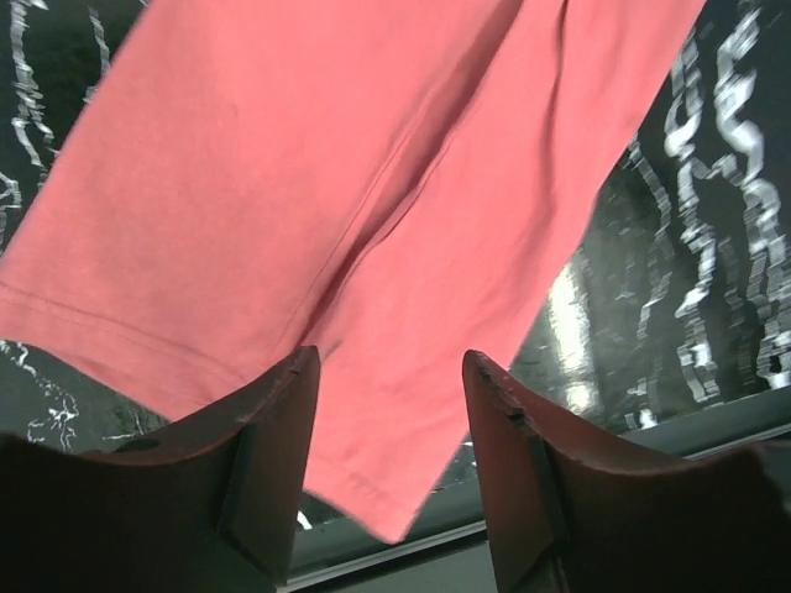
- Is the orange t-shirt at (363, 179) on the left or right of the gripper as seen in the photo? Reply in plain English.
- The orange t-shirt is positioned to the gripper's left.
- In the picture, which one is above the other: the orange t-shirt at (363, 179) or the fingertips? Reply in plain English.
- In the picture, the orange t-shirt at (363, 179) is above the fingertips.
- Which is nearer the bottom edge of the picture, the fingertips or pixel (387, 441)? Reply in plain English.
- Pixel (387, 441) is closer to the bottom edge than the fingertips.
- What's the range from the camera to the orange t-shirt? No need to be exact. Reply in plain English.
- From the lens, the orange t-shirt is about 25 centimetres away.
